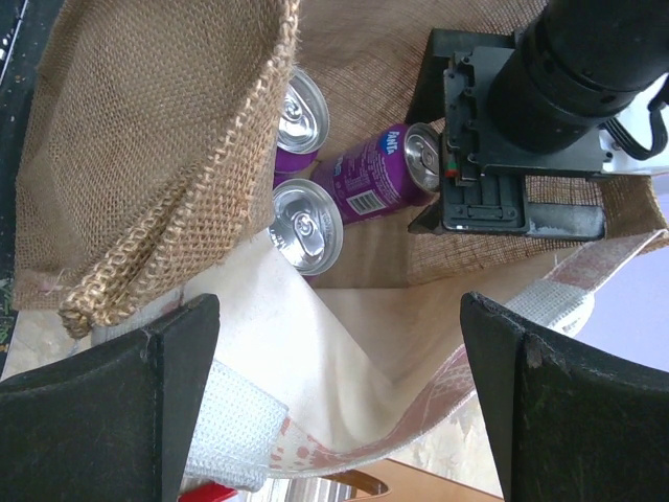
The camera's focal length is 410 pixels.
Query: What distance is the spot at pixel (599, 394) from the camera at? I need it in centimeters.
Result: 6.9 cm
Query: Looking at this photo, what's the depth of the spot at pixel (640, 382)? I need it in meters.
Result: 0.067 m
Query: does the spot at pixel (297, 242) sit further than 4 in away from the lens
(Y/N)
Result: Y
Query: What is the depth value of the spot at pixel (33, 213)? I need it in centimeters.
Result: 22.4 cm
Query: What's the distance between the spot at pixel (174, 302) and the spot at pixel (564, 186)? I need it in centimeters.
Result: 23.8 cm
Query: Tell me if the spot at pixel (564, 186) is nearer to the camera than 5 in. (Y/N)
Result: N
